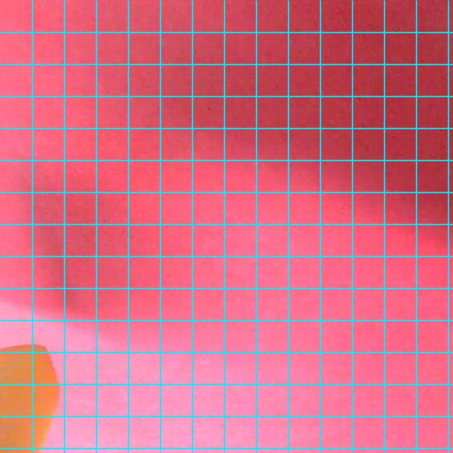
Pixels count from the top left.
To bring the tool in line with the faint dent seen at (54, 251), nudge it left.
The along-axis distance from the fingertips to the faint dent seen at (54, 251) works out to 0.015 meters.
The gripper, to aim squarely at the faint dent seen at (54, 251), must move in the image up.
